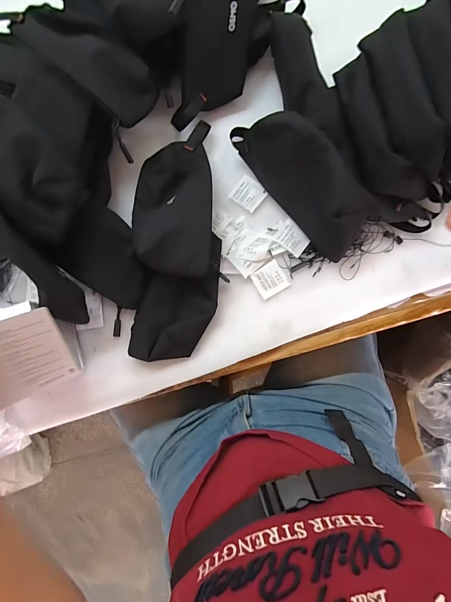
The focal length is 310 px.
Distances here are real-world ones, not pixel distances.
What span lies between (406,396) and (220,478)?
1.283ft

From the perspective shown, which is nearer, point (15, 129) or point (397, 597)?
point (397, 597)

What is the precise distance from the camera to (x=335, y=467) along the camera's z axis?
318mm

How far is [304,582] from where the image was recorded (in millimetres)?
216

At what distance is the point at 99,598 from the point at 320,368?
1326mm

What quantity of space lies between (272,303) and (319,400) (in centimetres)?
15.2

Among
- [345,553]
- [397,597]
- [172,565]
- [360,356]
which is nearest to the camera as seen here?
[397,597]

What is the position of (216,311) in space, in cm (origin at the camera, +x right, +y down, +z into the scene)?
(-1.2, 1.4, 41.3)

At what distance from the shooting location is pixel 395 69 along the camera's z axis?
0.35 meters

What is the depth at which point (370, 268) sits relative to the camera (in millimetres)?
404

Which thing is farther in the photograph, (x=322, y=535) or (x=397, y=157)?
(x=397, y=157)

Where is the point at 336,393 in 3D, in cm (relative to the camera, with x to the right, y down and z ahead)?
(15.9, 13.2, 44.7)

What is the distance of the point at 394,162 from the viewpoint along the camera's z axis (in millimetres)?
355

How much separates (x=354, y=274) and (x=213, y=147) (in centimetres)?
25.7

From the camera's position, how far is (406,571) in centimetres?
20.6

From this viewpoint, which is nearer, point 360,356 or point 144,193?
point 144,193

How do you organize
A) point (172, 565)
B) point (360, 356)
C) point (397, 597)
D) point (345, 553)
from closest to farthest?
1. point (397, 597)
2. point (345, 553)
3. point (172, 565)
4. point (360, 356)

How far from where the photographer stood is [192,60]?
39.8 centimetres

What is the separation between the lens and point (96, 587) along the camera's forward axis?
1147 mm

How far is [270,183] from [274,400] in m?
0.30

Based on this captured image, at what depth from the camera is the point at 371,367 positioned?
0.50 meters

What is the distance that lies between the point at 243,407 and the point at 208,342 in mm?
108

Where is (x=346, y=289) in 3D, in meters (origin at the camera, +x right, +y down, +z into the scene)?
(0.157, -0.015, 0.406)
